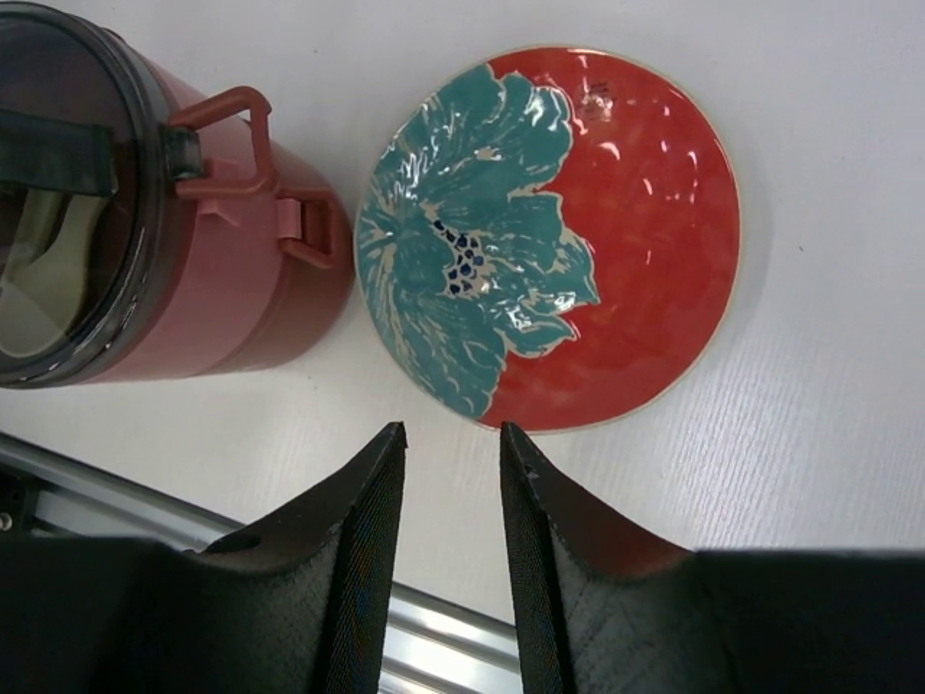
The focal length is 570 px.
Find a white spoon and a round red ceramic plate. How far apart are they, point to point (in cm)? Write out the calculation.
White spoon: at (44, 295), depth ≈ 21.5 cm
Round red ceramic plate: at (547, 224), depth ≈ 32.7 cm
Gap across the image ≈ 21.6 cm
Depth gap = 32.7 − 21.5 = 11.2 cm
Straight-line distance = √(gap across the image² + depth gap²) = √(21.6² + 11.2²) = 24.3 cm
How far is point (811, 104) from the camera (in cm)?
30.2
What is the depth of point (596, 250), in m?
0.320
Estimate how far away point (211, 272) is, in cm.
22.4
